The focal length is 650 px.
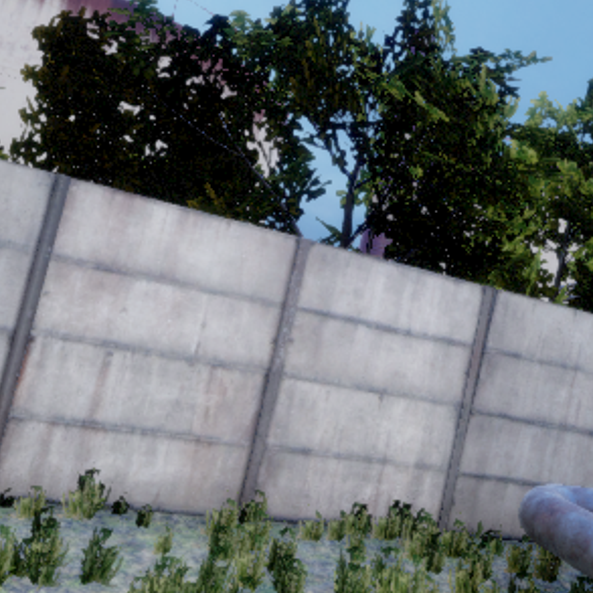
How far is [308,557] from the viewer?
7.68 metres

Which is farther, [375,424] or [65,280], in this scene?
[375,424]

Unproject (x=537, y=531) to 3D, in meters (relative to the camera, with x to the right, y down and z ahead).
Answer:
(2.65, 2.58, 6.75)

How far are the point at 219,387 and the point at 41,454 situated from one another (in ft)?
6.78

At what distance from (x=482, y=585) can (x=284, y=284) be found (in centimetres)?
444

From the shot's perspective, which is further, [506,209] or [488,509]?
[506,209]

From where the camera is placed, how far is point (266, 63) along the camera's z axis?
1293 centimetres

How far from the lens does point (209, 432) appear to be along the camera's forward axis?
865cm

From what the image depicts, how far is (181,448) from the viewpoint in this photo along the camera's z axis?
8.58m

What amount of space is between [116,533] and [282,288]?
3.41m

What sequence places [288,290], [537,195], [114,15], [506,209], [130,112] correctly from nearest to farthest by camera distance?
[288,290], [130,112], [506,209], [537,195], [114,15]

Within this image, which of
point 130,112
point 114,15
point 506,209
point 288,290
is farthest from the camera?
point 114,15

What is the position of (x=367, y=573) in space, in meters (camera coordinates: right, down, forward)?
(0.76, 2.82, 6.61)

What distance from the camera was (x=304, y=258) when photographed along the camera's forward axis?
29.0 feet

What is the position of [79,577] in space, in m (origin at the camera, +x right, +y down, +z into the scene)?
(-1.79, 2.44, 6.18)

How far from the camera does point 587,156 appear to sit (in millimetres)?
17793

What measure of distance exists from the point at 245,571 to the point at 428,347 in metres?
4.06

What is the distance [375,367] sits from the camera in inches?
359

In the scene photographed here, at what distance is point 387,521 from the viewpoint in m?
8.70

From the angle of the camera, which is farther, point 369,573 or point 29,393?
point 29,393

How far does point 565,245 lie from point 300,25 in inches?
381

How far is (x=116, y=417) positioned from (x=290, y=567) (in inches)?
123

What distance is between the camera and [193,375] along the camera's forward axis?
8.60 m
